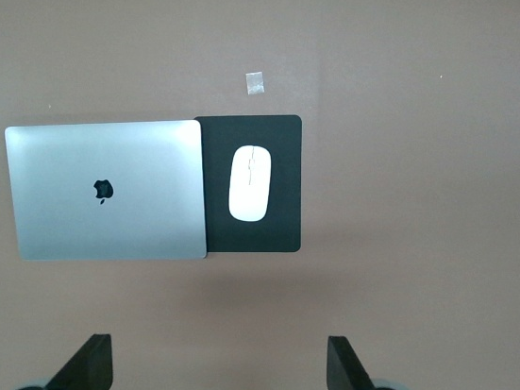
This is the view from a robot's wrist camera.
### lateral delta fingertips to the white mouse
Answer in meters. Count left as positive.
-0.020

### Would moving the gripper 0.6 m in its pointing direction leave it still before the white mouse? True or false?
False.

### Which way in the onboard image, up or down, gets the tool pointing at the white mouse?
up

